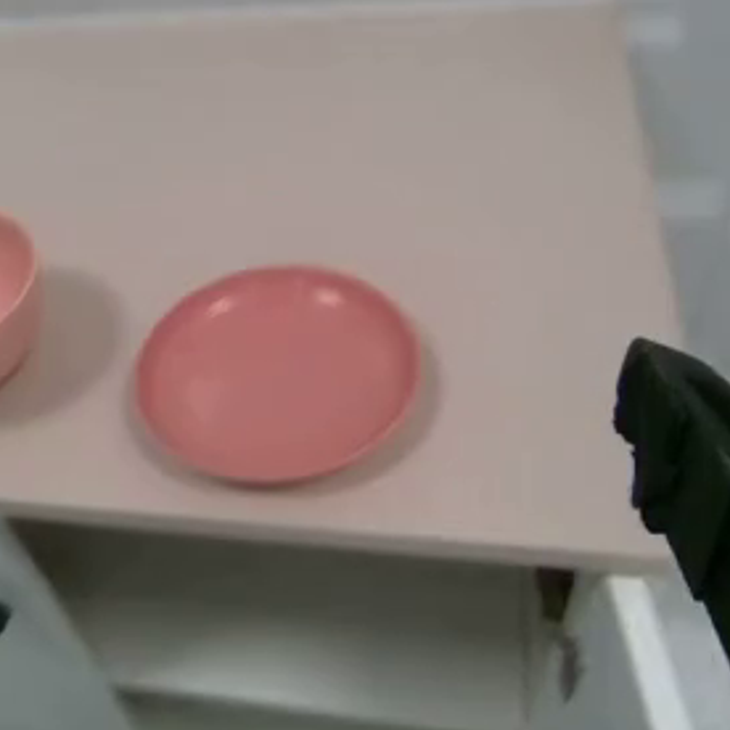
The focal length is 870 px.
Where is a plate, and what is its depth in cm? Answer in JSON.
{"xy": [279, 374], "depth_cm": 53.5}
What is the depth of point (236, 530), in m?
0.468
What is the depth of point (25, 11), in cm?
92.4
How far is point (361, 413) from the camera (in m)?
0.500
